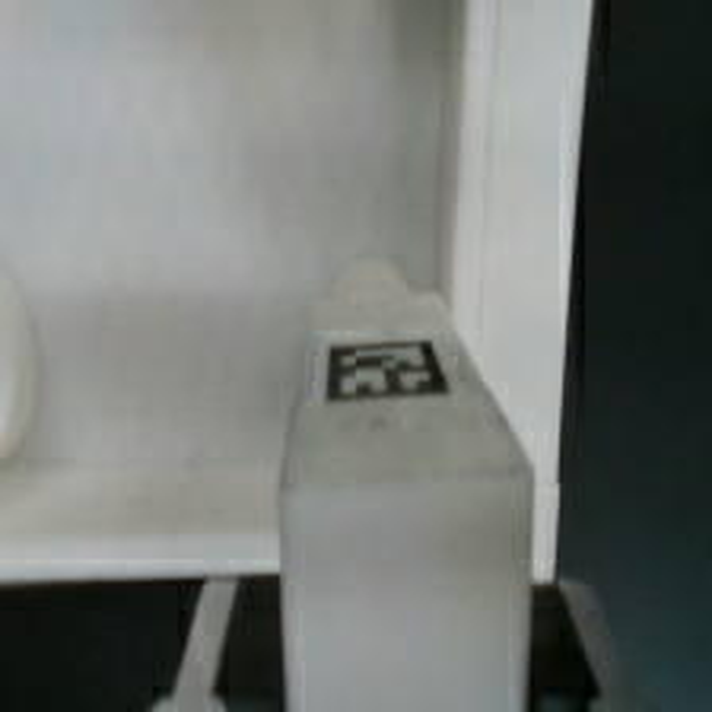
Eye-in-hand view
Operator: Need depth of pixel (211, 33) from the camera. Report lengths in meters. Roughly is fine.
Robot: 0.14m
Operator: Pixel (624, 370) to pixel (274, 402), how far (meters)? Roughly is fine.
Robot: 0.11m
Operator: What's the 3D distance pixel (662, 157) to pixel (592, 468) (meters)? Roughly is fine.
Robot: 0.06m
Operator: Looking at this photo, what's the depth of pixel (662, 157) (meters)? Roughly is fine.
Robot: 0.14m
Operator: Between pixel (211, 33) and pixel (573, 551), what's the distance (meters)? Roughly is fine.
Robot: 0.14m
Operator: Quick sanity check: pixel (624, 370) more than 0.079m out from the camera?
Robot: yes
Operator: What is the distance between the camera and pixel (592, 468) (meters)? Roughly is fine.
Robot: 0.16m
